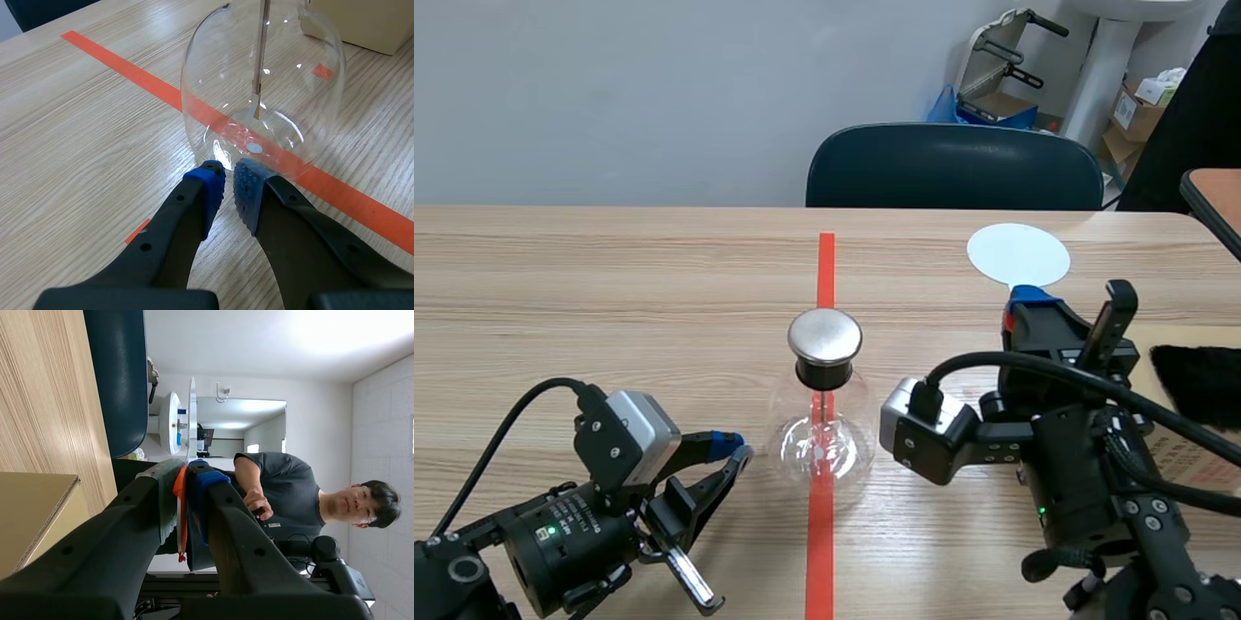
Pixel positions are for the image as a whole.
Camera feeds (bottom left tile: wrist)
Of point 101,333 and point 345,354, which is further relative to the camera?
point 345,354

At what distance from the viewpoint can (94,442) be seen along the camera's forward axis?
0.461 meters

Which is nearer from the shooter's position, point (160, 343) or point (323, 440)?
point (160, 343)

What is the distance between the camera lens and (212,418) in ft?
9.588

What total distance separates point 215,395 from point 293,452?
96.6 cm

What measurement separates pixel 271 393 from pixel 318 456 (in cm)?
80.2

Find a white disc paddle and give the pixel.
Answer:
[191,418]

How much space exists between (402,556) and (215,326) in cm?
223.5

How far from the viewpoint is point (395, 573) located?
2075 millimetres

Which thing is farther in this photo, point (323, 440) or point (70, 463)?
point (323, 440)

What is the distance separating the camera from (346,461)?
2650mm

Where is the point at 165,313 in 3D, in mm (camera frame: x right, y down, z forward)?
(-255, -934, 1596)

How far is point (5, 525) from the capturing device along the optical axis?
0.136m

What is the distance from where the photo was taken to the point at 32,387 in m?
0.284

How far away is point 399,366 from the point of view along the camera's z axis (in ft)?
6.778

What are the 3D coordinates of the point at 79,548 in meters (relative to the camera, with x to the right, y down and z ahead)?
(-0.031, 0.020, 0.063)

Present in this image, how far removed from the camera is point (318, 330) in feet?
5.600

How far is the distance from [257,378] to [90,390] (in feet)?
7.788
